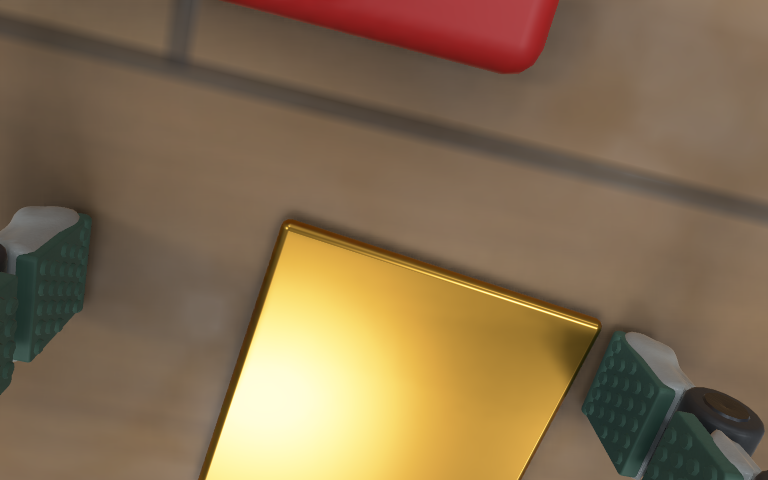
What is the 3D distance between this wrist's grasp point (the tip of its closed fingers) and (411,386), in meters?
0.021

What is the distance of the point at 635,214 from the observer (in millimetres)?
142

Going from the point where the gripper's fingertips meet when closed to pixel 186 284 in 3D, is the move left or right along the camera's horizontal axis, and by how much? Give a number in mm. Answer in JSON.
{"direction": "left", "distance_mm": 37}

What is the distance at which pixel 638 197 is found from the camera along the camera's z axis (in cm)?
14.1

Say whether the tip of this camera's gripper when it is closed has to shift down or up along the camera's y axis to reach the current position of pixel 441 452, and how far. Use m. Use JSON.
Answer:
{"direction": "down", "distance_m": 0.033}

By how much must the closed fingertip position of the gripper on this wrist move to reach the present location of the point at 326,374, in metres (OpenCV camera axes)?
(-0.006, 0.013, 0.001)

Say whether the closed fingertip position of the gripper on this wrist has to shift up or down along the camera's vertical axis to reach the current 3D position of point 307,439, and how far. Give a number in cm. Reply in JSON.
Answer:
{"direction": "down", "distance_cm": 2.9}

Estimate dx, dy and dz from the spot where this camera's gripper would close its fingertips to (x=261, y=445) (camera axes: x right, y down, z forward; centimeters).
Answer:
(-2.2, 3.1, 0.7)

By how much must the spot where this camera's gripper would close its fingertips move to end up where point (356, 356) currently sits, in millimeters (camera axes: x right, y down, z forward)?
(0, 9, -1)

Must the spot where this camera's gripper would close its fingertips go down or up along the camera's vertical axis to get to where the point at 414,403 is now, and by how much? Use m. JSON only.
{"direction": "down", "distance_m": 0.020}

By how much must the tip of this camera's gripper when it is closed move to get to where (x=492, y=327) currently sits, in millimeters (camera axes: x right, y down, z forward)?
(31, 2, -2)

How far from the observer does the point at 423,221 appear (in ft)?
0.463

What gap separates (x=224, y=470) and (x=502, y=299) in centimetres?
7.8

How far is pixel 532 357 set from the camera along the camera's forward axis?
14.9cm

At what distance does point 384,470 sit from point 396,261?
5.4cm

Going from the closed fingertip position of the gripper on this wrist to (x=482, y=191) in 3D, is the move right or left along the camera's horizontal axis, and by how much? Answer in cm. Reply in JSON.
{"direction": "right", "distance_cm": 2.7}

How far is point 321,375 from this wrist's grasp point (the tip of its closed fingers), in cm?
1.5

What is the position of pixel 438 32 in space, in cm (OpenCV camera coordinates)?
(0.9, -3.5, 11.1)

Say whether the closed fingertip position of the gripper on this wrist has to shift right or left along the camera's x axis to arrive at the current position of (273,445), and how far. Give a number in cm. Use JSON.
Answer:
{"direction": "left", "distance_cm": 1.9}

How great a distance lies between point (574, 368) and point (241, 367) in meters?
0.075
